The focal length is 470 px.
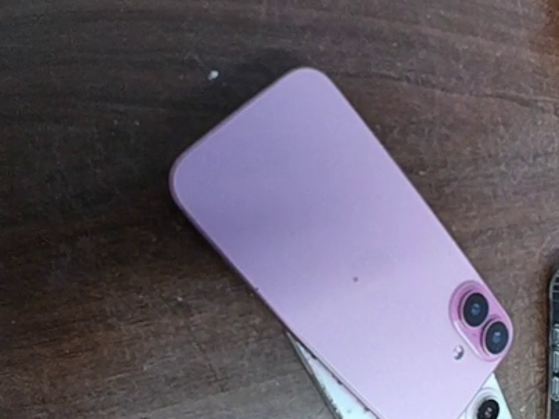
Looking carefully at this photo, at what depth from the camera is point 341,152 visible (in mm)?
161

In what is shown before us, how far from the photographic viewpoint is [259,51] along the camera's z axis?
6.75 inches

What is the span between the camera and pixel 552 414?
0.650 ft

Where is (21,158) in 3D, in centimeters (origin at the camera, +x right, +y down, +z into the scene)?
(-8.8, -1.7, 14.2)

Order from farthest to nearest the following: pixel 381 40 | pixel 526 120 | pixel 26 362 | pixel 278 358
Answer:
pixel 526 120
pixel 381 40
pixel 278 358
pixel 26 362

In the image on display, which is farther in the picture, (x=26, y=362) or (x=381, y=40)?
(x=381, y=40)

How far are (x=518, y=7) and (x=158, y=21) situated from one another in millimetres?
194

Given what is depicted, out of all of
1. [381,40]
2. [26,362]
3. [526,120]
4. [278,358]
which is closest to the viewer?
[26,362]

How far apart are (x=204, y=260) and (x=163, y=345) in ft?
0.105

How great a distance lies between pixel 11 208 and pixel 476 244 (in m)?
0.187

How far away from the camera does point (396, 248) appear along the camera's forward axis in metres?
0.164

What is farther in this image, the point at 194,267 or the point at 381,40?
the point at 381,40

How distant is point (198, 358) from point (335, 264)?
0.189 ft

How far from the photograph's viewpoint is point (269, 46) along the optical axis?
0.173m

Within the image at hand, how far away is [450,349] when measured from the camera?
168 mm

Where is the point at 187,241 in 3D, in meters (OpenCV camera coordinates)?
(-0.032, 0.011, 0.158)

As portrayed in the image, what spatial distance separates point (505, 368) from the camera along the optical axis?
0.641ft

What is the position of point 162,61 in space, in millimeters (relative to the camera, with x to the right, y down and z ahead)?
(-43, -53, 160)

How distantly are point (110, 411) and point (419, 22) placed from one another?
0.205 meters

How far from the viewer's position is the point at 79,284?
0.145 meters

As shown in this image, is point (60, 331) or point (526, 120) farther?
point (526, 120)

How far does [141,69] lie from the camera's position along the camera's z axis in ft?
0.516

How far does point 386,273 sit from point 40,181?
0.408ft
